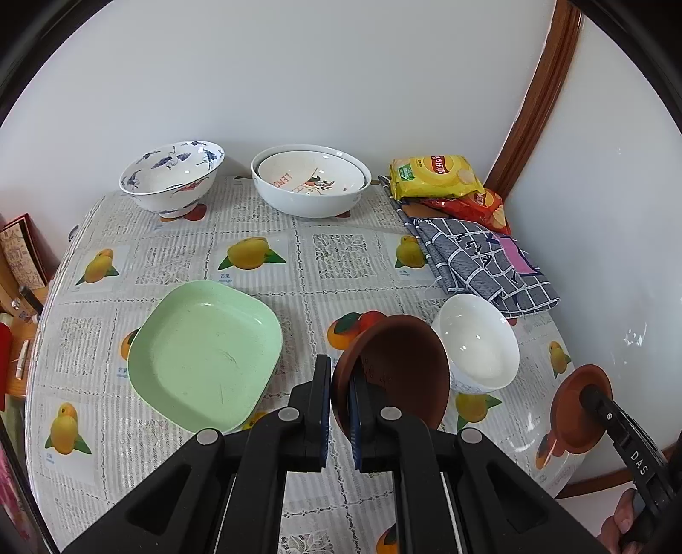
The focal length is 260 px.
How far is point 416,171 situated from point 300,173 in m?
0.220

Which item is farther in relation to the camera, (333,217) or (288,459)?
(333,217)

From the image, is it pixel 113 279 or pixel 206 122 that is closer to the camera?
pixel 113 279

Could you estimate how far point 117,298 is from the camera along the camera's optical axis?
250 mm

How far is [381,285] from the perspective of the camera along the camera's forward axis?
34.9 centimetres

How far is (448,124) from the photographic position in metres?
0.463

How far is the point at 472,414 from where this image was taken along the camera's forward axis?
10.30 inches

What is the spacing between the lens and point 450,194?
43.9cm

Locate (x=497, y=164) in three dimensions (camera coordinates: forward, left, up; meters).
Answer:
(0.556, -0.443, 0.365)

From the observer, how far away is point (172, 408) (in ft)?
0.620

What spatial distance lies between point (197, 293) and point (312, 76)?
0.412 meters

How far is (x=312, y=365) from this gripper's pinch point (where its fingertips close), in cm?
14.3

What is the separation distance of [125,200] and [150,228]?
0.138 meters

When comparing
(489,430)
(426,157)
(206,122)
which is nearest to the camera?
(489,430)

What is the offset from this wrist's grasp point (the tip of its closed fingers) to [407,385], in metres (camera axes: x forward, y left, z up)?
(-0.002, -0.037, -0.011)

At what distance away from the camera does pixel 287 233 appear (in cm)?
36.5

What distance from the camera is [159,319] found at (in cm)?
22.5

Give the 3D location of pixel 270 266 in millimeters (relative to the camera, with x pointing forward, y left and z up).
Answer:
(330, 86, 39)

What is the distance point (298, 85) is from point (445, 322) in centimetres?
45.6

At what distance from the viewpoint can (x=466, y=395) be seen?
0.905 ft

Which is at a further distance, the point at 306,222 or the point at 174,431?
the point at 306,222

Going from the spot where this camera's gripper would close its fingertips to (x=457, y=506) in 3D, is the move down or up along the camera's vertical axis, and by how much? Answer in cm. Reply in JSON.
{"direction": "down", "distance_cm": 2.2}

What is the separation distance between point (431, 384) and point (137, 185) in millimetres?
486

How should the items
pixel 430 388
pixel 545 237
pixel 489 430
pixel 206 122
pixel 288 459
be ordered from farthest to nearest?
pixel 545 237
pixel 206 122
pixel 489 430
pixel 430 388
pixel 288 459

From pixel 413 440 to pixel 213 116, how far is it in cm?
52.6

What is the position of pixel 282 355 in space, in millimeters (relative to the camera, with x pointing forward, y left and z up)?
(266, 56, -62)

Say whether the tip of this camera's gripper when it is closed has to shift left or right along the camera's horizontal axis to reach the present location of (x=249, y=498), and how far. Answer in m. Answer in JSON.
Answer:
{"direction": "left", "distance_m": 0.018}
